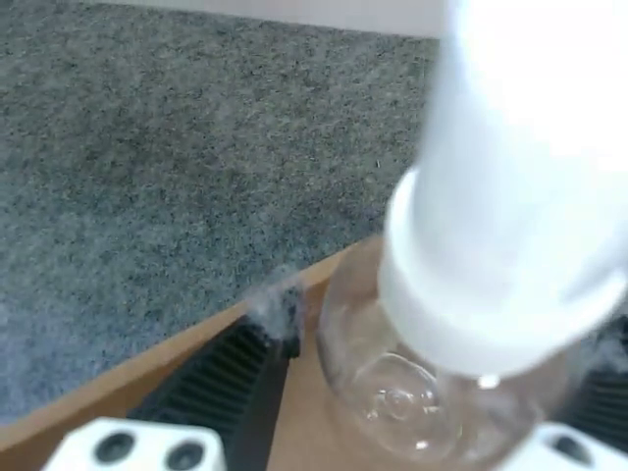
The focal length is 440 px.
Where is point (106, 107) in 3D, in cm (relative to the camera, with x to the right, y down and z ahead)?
(-9.6, -5.9, 20.5)

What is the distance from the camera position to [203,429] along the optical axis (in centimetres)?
8.2

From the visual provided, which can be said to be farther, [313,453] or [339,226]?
[339,226]

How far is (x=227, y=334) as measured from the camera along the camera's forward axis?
0.106 meters

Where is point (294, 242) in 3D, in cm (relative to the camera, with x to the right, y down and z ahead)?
(-0.7, 0.3, 17.1)

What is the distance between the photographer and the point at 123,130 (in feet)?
0.653

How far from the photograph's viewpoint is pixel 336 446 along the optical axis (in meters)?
0.140

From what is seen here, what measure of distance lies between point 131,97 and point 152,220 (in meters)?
0.067

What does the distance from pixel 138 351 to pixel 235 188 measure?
7.2cm

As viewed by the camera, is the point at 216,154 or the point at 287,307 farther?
the point at 216,154

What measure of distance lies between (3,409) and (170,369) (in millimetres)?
81

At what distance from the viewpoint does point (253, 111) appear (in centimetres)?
19.9

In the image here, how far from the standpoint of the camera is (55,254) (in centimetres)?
17.6

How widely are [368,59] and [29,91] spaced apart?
0.162 metres

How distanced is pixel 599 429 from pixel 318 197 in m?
0.124

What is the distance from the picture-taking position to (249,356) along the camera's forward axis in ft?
0.337

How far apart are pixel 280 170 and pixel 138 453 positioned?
131 mm

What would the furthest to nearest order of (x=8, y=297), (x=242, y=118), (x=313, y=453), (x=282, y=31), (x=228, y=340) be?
(x=282, y=31), (x=242, y=118), (x=8, y=297), (x=313, y=453), (x=228, y=340)

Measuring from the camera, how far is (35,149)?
0.649ft

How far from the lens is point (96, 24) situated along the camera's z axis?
9.01 inches

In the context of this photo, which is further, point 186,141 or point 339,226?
point 186,141

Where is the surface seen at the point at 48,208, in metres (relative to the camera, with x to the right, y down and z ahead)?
(-0.110, -0.011, 0.185)

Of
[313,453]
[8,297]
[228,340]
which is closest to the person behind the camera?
[228,340]
